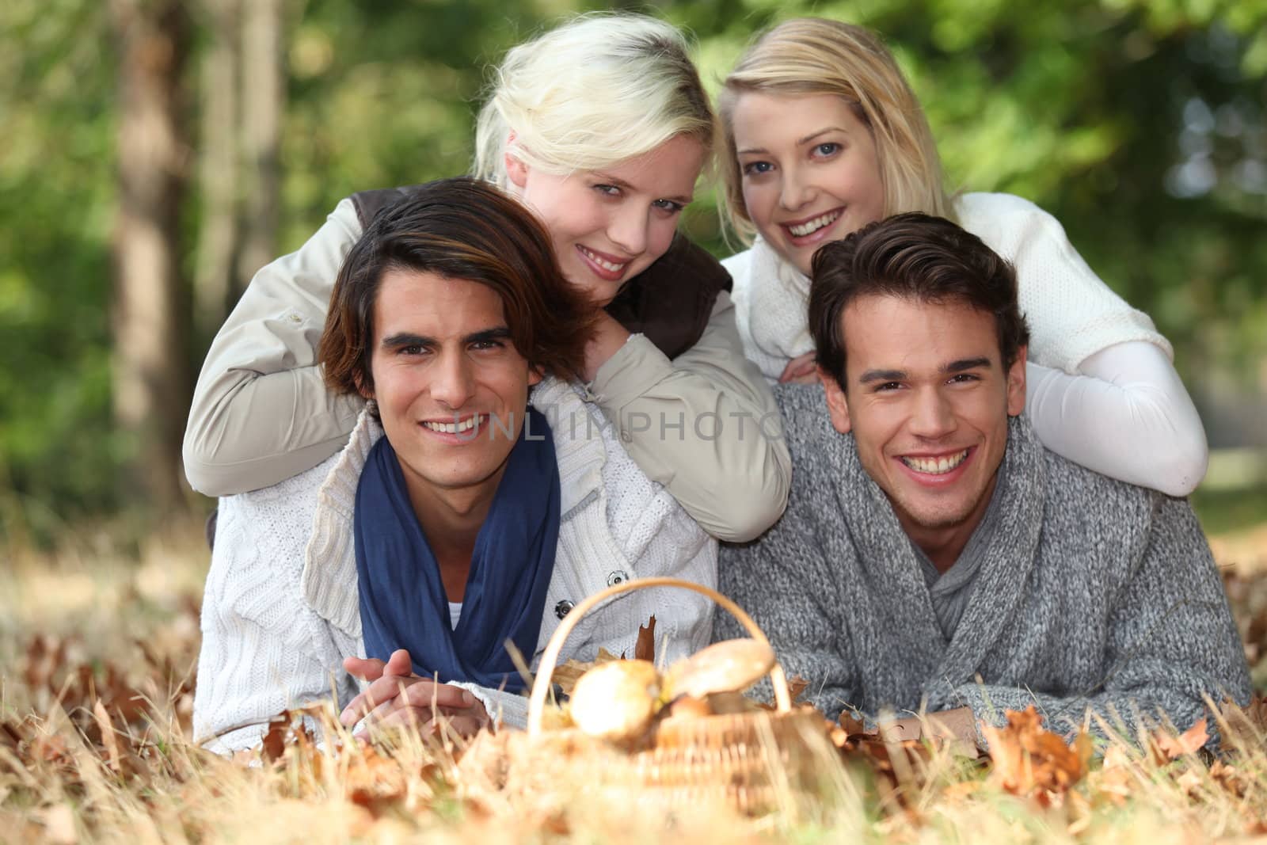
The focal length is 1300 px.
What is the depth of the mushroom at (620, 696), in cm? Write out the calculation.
Edges: (569, 704), (660, 704)
Real size ≈ 15.6 cm
Size in pixels = 660 − 569 = 91 px
Distance = focal length × real size ÷ size in pixels = 1300 × 15.6 ÷ 91 = 222.9 cm
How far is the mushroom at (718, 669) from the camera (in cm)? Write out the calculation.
Edges: (663, 678), (775, 659)
Real size ≈ 20.1 cm
Size in pixels = √((775 − 663)² + (678 − 659)²) = 114 px
Distance = focal length × real size ÷ size in pixels = 1300 × 20.1 ÷ 114 = 229.2 cm
